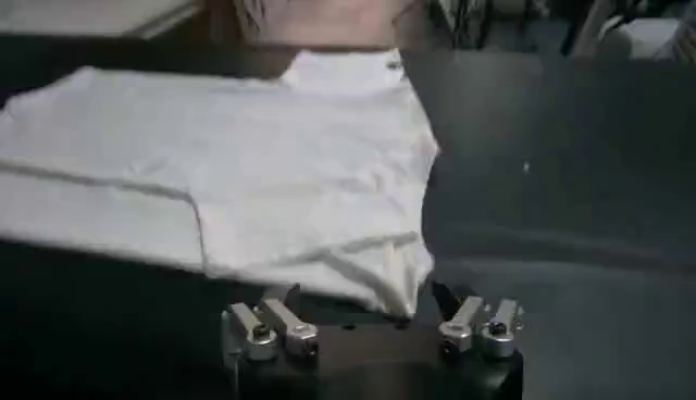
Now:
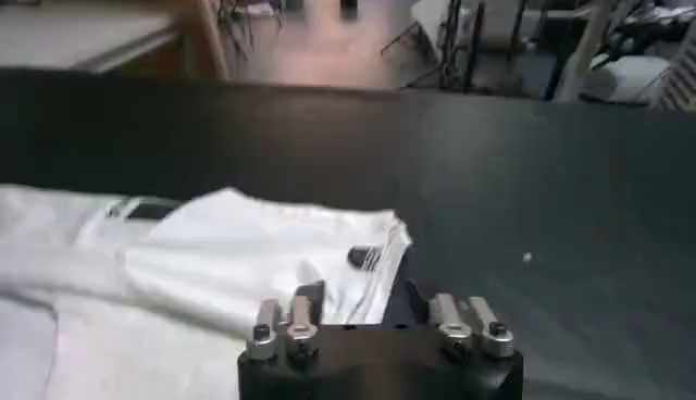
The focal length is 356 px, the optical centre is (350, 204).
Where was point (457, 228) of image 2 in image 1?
[470, 150]
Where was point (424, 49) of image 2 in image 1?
[436, 19]
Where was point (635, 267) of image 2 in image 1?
[606, 173]
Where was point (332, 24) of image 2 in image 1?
out of view
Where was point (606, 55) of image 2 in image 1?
[619, 17]
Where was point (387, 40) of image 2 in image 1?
[398, 10]
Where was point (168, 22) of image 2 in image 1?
out of view
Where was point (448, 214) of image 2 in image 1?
[463, 140]
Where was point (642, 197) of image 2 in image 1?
[619, 127]
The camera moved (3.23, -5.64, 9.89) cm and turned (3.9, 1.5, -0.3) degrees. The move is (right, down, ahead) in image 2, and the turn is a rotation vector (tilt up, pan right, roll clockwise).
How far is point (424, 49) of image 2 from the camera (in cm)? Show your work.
Match in image 1: (436, 19)
Lens distortion: small
Corrected for the turn = (436, 19) rotated by (-3.9, -1.5, 0.3) degrees = (424, 50)
Shift in y = 50 − 49 = 1 px, too small to triangulate
Depth ≈ 353.0 cm
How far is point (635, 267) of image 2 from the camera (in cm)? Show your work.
Match in image 1: (606, 173)
Lens distortion: small
Corrected for the turn = (606, 173) rotated by (-3.9, -1.5, 0.3) degrees = (591, 199)
Shift in y = 199 − 267 = -68 px
Pixels from centre = 199 − 204 = -5 px
Depth = (focal length × move down − pixels from centre × move ahead) ÷ shift = (356 × (-5.64) − (-5) × 9.89) ÷ (-68) = (-2007.84 − (-49.45)) ÷ (-68) = -1958.39 ÷ (-68) = 28.8 cm
